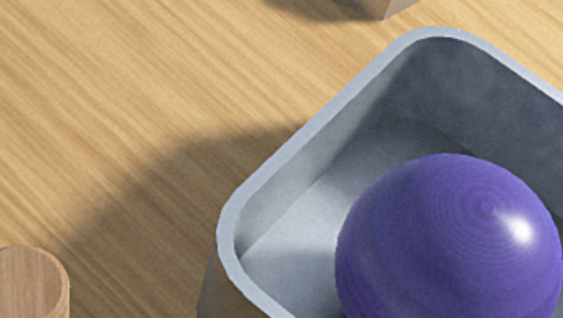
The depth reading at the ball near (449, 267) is 216 mm.
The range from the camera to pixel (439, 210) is 221 mm.
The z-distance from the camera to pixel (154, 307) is 257 mm.
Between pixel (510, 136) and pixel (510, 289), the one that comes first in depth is pixel (510, 289).
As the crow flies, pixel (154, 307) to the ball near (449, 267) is 84 mm.
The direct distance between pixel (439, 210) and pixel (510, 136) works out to 78 mm.
